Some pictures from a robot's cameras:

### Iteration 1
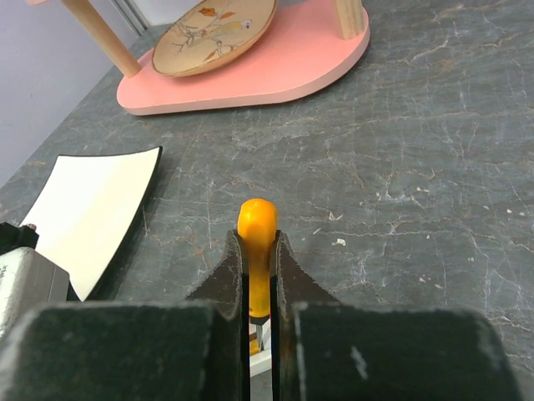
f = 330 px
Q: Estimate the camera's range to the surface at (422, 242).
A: 23.5 centimeters
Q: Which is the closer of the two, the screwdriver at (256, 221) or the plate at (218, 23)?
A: the screwdriver

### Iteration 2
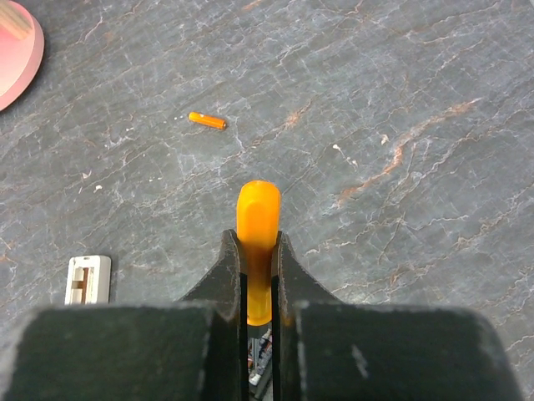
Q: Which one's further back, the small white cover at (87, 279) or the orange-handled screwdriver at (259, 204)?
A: the small white cover

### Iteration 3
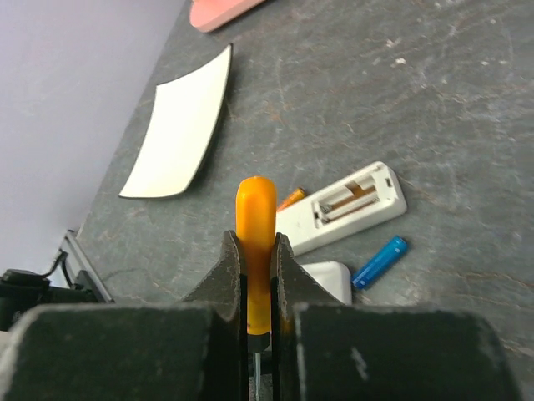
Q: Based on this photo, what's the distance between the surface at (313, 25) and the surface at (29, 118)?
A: 60.2 centimeters
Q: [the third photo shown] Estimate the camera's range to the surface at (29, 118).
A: 64.9 centimeters
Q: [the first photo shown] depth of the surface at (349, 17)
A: 33.4 centimeters
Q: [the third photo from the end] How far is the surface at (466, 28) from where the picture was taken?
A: 33.5 centimeters
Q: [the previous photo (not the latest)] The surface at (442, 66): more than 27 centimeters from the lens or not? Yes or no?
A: yes
